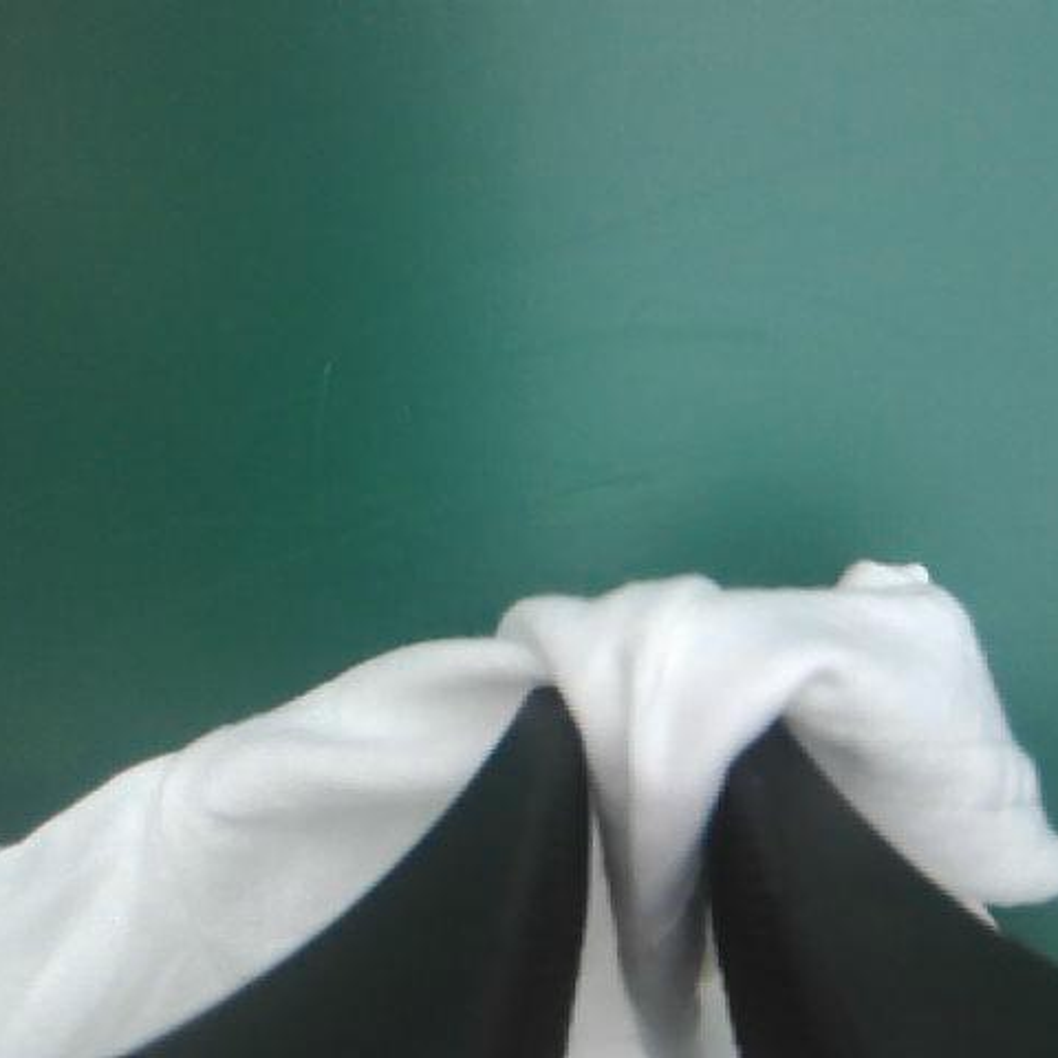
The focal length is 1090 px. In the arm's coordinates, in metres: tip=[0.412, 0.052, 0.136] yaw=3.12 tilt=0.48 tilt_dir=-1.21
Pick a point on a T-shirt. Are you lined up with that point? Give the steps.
T-shirt: at (691, 664)
Spot straight below the gripper: (633, 764)
Gap right in the image ~ 0.009 m
Gap up in the image ~ 0.013 m
Image right, in the arm's axes = (cos(yaw), sin(yaw)) = (cos(3.12), sin(3.12)) = (-1.000, 0.022)
Image up, in the arm's axes = (-sin(yaw), cos(yaw)) = (-0.022, -1.000)
Move = gap right * image right + gap up * image up = 0.009 * (-1.000, 0.022) + 0.013 * (-0.022, -1.000) = (-0.009, -0.013) m
Target = tip + move = (0.412, 0.052) + (-0.009, -0.013) = (0.403, 0.039) m
Distance to move = sqrt((-0.009)**2 + (-0.013)**2) = 0.016 m
Lined up (within 0.02 m)? 0.016 < 0.02, so yes
